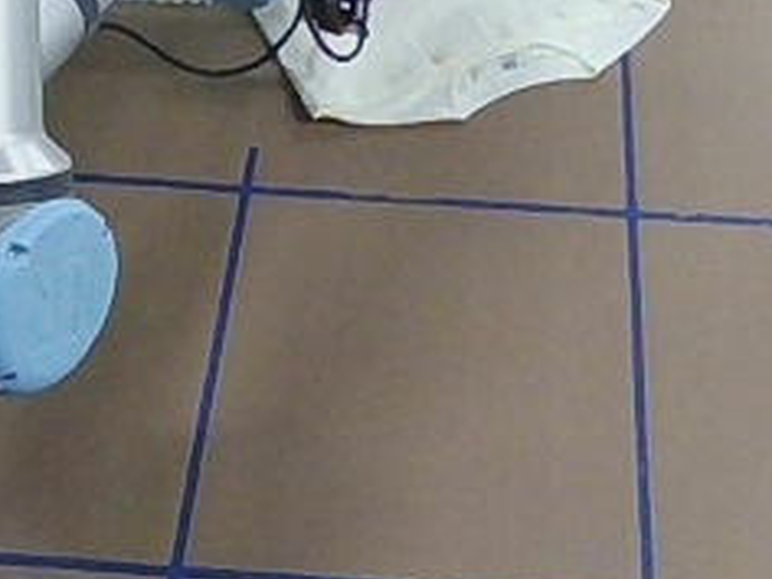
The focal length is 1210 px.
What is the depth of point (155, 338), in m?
1.150
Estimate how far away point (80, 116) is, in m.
1.304
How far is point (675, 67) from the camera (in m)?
1.352
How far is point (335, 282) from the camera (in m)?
1.186
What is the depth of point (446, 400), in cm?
111.1
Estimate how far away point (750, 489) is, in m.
1.063
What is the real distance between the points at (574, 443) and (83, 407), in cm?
44.8
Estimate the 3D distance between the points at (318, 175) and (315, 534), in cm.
39.0
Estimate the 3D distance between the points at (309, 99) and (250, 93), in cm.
6.8
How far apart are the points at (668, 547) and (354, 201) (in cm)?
46.1
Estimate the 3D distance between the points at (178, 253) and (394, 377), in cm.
25.6
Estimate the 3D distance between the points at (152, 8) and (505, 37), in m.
0.410
